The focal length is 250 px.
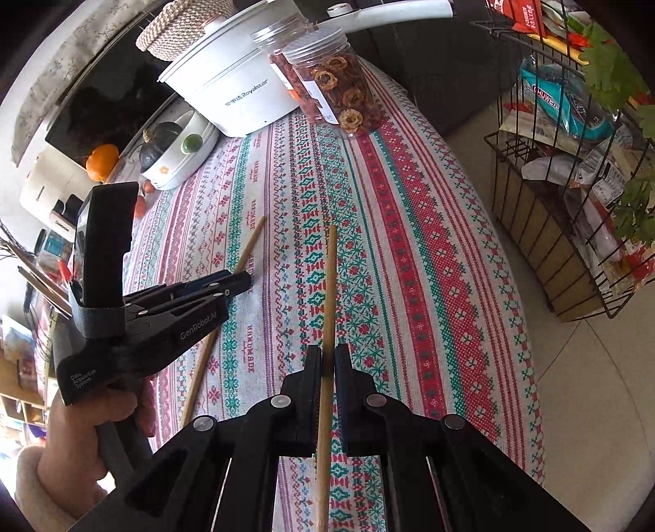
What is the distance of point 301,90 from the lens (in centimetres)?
21.7

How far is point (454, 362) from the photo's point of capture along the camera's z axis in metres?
0.13

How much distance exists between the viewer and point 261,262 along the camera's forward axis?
8.95 inches

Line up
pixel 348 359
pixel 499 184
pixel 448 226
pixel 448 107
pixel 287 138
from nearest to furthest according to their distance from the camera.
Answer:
pixel 348 359 → pixel 448 226 → pixel 287 138 → pixel 499 184 → pixel 448 107

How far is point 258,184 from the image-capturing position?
270mm

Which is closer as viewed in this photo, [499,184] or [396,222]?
[396,222]

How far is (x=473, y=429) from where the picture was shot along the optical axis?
0.201 ft

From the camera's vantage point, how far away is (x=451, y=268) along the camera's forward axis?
0.15 meters

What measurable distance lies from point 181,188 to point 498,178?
0.53m

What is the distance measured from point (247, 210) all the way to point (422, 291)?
0.673 ft

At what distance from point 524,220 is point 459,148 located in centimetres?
31.7

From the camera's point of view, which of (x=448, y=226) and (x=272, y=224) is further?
(x=272, y=224)

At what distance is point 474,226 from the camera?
0.502ft

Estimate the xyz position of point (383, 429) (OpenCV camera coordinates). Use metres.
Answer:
(0.017, 0.045, 0.070)

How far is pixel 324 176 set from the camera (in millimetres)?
230

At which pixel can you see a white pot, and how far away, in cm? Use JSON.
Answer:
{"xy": [233, 94], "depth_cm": 23.3}

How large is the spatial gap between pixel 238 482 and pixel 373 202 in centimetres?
20.0

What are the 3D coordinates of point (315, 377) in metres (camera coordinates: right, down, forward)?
(-0.005, 0.035, 0.096)
